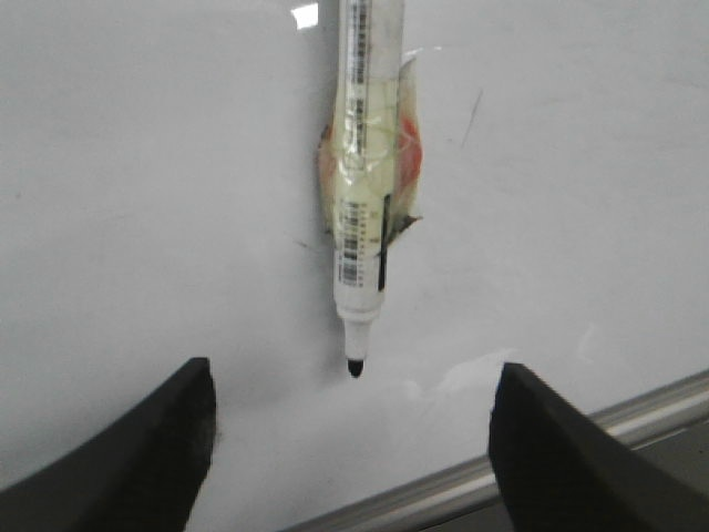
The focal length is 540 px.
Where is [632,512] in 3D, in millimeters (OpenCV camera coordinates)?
(34, 33, 67)

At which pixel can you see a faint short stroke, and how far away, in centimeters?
(472, 115), 16.2 centimeters

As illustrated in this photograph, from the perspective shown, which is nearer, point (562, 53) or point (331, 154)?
point (331, 154)

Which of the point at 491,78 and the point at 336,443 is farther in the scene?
the point at 336,443

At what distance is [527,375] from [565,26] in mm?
106

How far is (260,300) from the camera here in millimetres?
168

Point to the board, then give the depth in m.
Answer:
(166,166), 0.150 m

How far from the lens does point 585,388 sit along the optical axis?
0.209 metres

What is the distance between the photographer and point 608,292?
19.5 cm

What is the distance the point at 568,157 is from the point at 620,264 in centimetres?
4.6

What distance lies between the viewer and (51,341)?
160 millimetres

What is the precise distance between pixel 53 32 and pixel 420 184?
4.10 inches

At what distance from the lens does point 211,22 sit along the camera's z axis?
5.54 inches

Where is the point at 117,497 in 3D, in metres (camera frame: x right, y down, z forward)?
(-0.030, 0.032, 0.070)

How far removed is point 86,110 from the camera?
142 mm

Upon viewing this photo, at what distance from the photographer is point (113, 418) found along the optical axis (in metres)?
0.171

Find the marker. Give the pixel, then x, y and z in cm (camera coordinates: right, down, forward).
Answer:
(365, 198), at (0.2, -1.1, 13.8)

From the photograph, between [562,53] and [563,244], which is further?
[563,244]

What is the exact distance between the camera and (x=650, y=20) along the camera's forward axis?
0.164 m

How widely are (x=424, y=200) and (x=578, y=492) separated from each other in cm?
10.2
